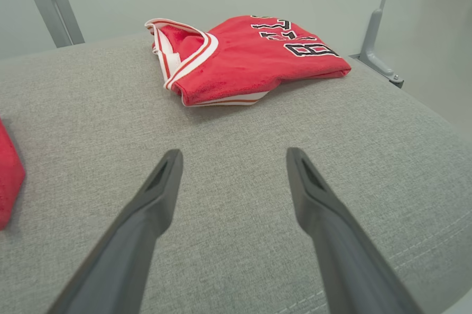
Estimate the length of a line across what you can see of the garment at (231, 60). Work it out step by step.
Real size ≈ 21.4 cm
Edges: (159, 63), (340, 57)
Size in pixels = √((340 − 159)² + (63 − 57)²) = 181 px
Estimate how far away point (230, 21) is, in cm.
36.6
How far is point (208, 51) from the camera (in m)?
0.285
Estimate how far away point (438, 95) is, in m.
1.129
